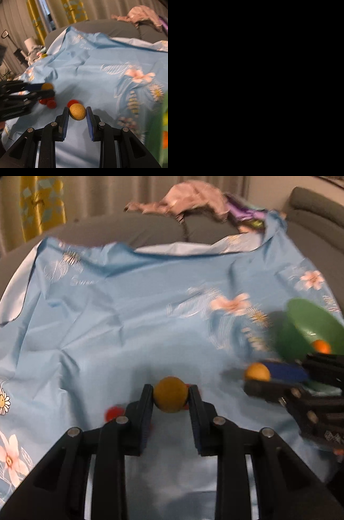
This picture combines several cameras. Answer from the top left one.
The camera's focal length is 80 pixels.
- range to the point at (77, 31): 43.4 cm
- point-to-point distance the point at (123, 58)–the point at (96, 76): 18.1 cm
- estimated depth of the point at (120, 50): 39.3 cm
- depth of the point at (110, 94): 20.2 cm
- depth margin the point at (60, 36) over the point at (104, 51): 8.0 cm
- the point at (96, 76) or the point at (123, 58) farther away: the point at (123, 58)
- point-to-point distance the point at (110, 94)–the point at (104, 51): 30.4 cm
